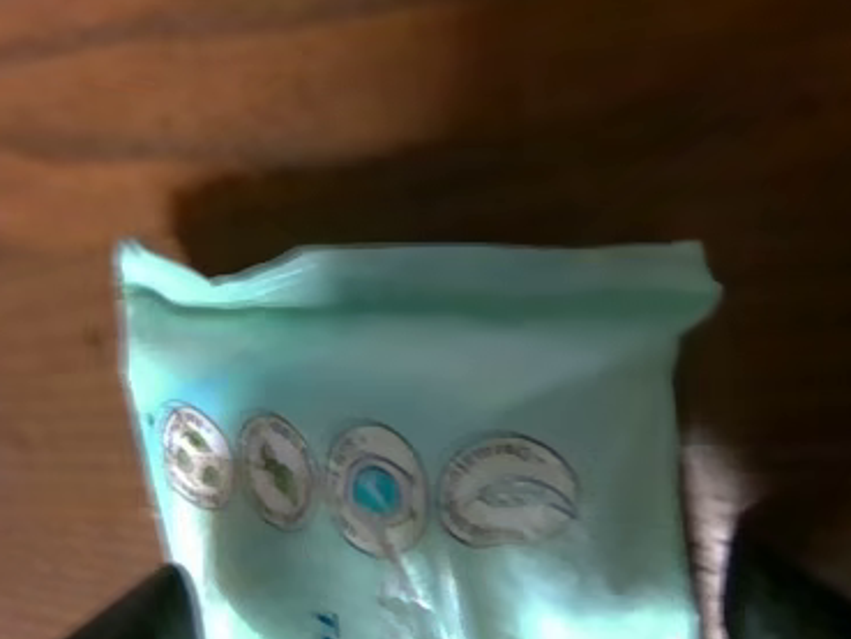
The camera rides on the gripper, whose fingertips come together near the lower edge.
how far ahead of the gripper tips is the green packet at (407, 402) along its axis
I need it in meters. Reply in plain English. The fingertips would draw level with the green packet at (407, 402) after a forward move of 0.006 m.
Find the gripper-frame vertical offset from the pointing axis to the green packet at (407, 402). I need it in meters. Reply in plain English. The up/down offset of the green packet at (407, 402) from the tool axis, in the gripper's own frame, is 0.028 m up.
